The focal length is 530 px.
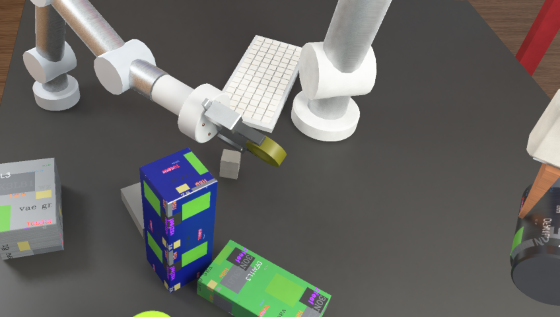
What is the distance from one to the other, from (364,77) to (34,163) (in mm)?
579

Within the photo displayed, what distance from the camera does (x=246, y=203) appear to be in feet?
2.991

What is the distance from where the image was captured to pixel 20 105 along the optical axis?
3.291ft

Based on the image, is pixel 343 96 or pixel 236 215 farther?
pixel 343 96

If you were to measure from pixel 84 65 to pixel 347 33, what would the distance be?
575mm

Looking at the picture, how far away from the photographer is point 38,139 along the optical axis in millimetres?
951

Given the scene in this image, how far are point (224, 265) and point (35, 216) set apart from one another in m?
0.280

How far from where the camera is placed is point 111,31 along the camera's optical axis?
0.798 m

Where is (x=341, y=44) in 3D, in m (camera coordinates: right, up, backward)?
(0.105, 0.194, -0.901)

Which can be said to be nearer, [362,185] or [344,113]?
[362,185]

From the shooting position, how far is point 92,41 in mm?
788

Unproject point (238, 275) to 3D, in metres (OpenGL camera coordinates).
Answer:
(-0.061, -0.169, -0.765)

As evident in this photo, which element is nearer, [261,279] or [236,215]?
[261,279]

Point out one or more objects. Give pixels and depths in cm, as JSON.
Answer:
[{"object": "box", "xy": [178, 217], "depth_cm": 66.1}, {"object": "keyboard", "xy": [263, 82], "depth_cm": 112.6}]

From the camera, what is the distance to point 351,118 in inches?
41.45

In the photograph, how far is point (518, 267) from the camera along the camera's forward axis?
19.97 inches

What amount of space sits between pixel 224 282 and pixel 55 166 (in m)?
0.334

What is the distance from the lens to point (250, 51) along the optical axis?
120.0 centimetres
